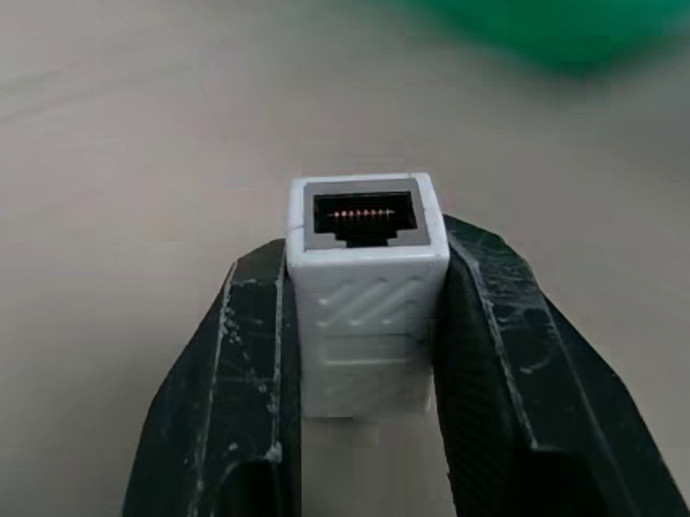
[request] Depth of the spot at (x=136, y=466) from the viewer? Roughly is fine.
[reply] about 6 centimetres
[request] Which is nearest the camera out of the spot at (x=191, y=448) and the white coupler seen at (x=363, y=313)?
[reply] the spot at (x=191, y=448)
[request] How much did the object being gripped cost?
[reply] The photo doesn't show its price, so I can't tell.
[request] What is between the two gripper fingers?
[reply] A white Ethernet coupler
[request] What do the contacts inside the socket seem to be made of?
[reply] They look like they're made of metal.
[request] Where along the depth axis is the spot at (x=399, y=342), counting from the camera? Roughly is fine.
[reply] about 9 centimetres
[request] How far off is the spot at (x=274, y=340) from whoever took this picture? Roughly is fine.
[reply] about 7 centimetres
